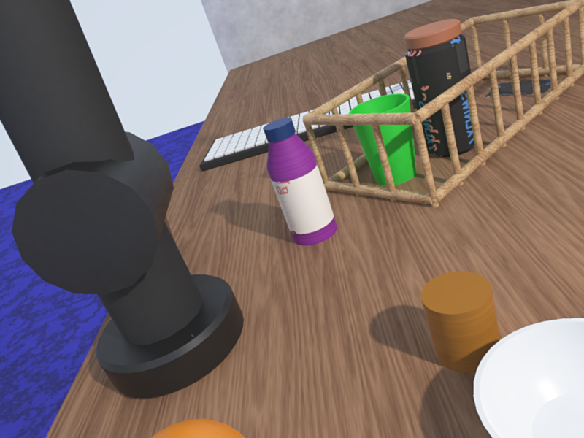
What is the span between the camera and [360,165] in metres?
0.656

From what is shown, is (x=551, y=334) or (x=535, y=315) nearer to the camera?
(x=551, y=334)

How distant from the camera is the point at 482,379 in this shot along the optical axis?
26.8 cm

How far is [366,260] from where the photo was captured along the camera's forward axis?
0.466 meters

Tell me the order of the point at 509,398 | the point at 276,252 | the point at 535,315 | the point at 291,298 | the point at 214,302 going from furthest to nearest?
the point at 276,252, the point at 291,298, the point at 214,302, the point at 535,315, the point at 509,398

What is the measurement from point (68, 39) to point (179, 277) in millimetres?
187

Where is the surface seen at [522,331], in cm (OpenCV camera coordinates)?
(13.1, 6.4, 28.5)

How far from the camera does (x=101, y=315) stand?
2087 millimetres

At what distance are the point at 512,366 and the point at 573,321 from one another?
4.2cm

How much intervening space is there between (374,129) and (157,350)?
0.982 feet

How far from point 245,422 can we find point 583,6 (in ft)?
2.213

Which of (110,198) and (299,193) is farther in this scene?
(299,193)

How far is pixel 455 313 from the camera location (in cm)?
29.7

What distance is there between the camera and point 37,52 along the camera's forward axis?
30.4 centimetres

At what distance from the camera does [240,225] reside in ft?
2.054

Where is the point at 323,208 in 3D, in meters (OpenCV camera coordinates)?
(0.032, -0.011, 0.513)

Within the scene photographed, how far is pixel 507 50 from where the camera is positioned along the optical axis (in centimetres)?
55.8
